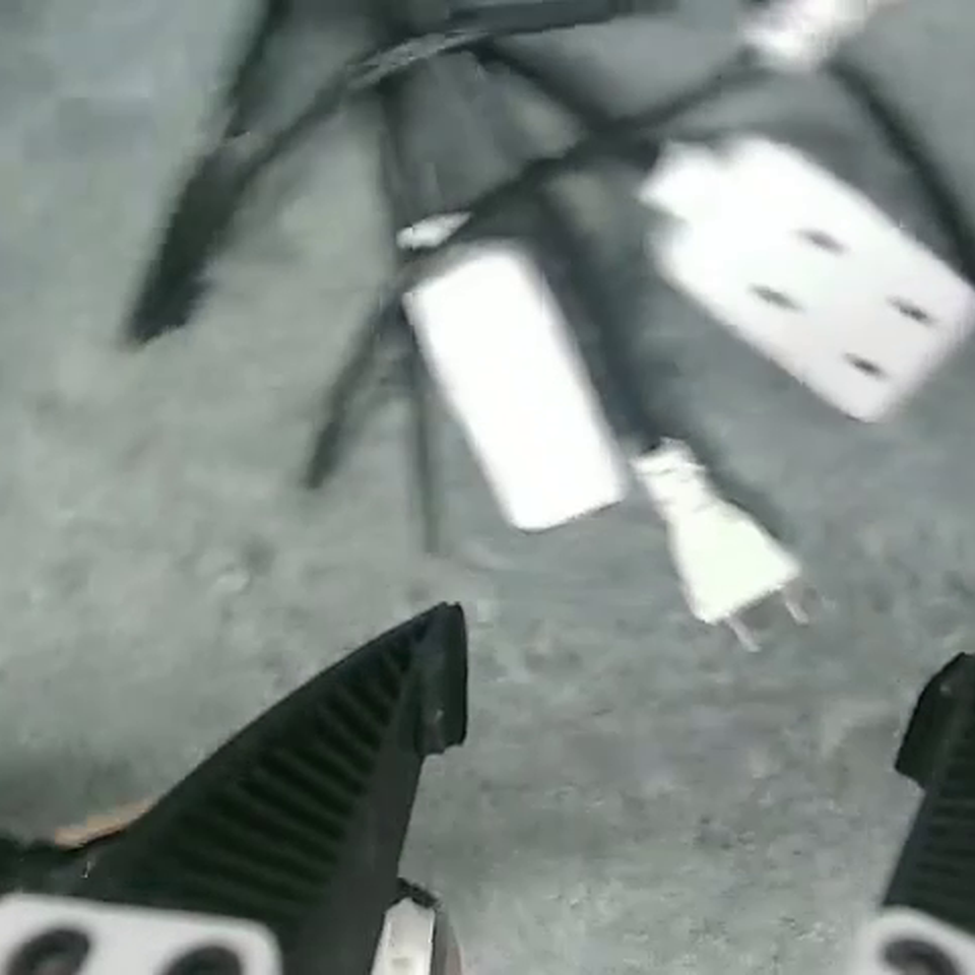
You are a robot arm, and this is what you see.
Give an estimate of the overall length of the multi-slot socket block. Give it in m.

0.07 m

Could you check which is nearer to the camera, the loose white plug or the multi-slot socket block?

the multi-slot socket block

